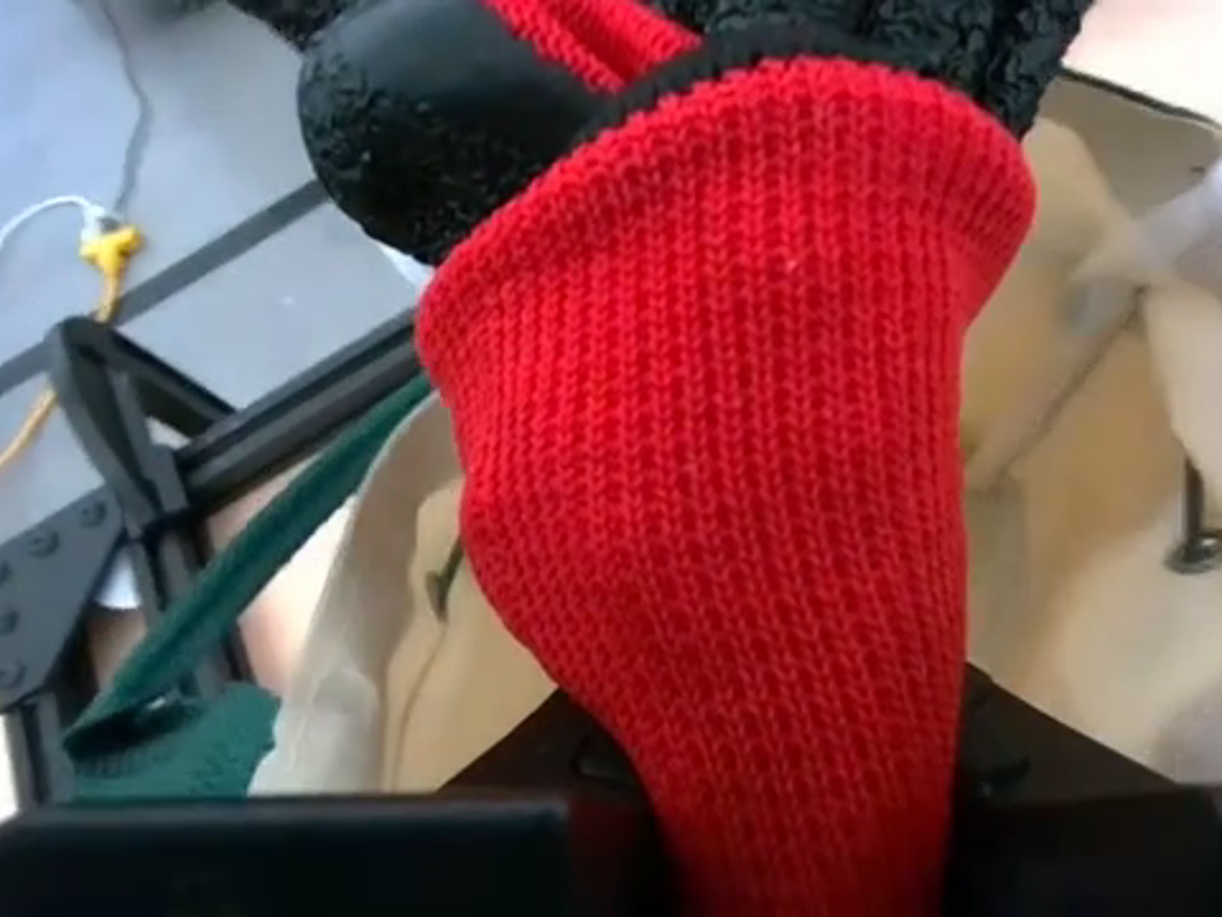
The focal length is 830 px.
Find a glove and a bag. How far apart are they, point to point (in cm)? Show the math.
Glove: at (696, 314), depth ≈ 6.3 cm
Bag: at (1167, 357), depth ≈ 13.6 cm
Gap across the image ≈ 8.2 cm
Depth gap = 13.6 - 6.3 = 7.3 cm
Distance = √(gap across the image² + depth gap²) = √(8.2² + 7.3²) = 11.0 cm
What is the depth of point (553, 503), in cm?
6.6
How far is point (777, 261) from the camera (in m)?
0.062
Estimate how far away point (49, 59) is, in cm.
194.3
